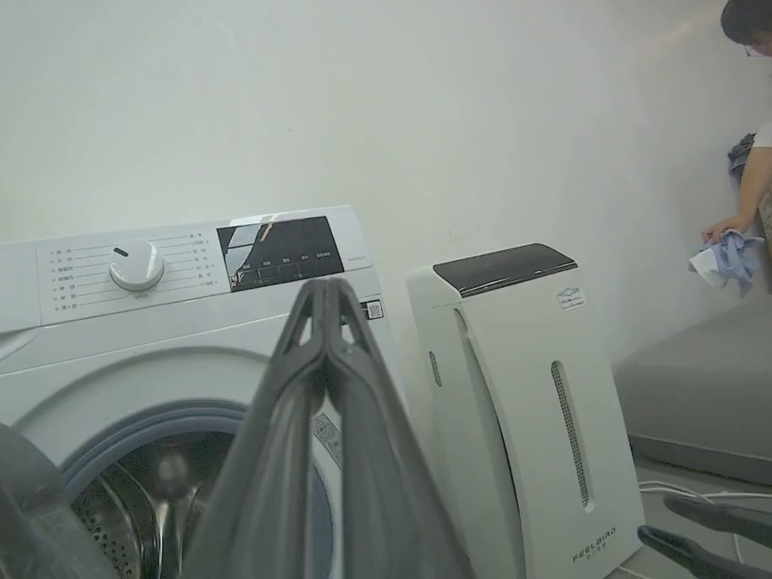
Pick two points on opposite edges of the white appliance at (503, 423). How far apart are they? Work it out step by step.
Real span ≈ 41.2 cm
Edge pixels: (438, 438), (617, 399)
Apparent span = √((617 - 438)² + (438 - 399)²) = 183 px
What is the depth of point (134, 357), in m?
0.433
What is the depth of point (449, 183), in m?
1.297
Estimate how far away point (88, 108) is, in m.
0.980
